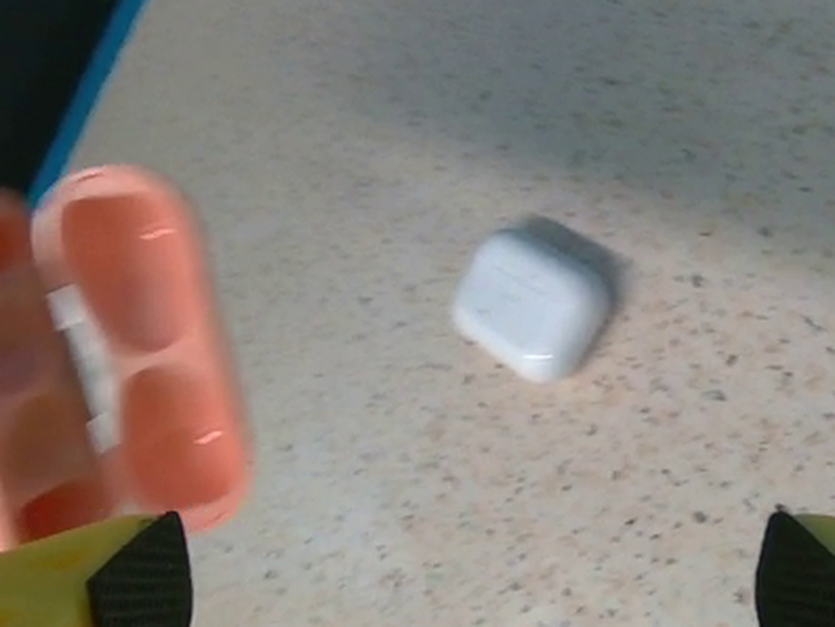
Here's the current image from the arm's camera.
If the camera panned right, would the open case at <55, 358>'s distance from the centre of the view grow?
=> Yes
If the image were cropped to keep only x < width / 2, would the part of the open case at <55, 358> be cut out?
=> No
